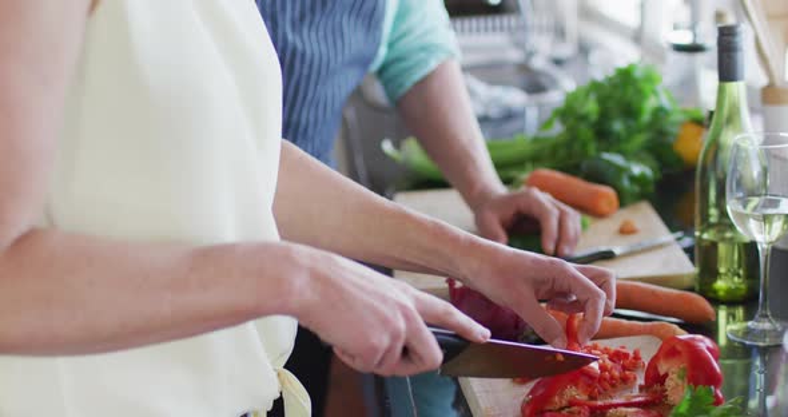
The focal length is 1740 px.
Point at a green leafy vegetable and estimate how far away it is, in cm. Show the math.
Location: (591, 136)
Edge pixels: (393, 158), (700, 118)
Span in the image = √((700 − 393)² + (158 − 118)²) = 310 px
Physical span ≈ 43.3 cm
Distance = focal length × physical span ÷ span in the image = 1740 × 43.3 ÷ 310 = 243.0 cm
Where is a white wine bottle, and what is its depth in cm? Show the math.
Location: (711, 211)
Edge pixels: (721, 300), (727, 27)
Span in the image = √((727 − 721)² + (300 − 27)²) = 273 px
Physical span ≈ 30.3 cm
Distance = focal length × physical span ÷ span in the image = 1740 × 30.3 ÷ 273 = 193.1 cm
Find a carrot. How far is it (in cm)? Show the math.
Location: (627, 328)
Edge pixels: (548, 312), (685, 333)
Span in the image = √((685 − 548)² + (333 − 312)²) = 139 px
Physical span ≈ 14.2 cm
Distance = focal length × physical span ÷ span in the image = 1740 × 14.2 ÷ 139 = 177.8 cm
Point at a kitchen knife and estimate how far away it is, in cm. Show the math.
Location: (504, 358)
Edge pixels: (444, 354), (596, 360)
Span in the image = √((596 − 444)² + (360 − 354)²) = 152 px
Physical span ≈ 14.0 cm
Distance = focal length × physical span ÷ span in the image = 1740 × 14.0 ÷ 152 = 160.3 cm
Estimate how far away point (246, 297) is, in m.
1.358
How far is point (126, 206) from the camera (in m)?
1.441
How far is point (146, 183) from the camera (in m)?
1.439
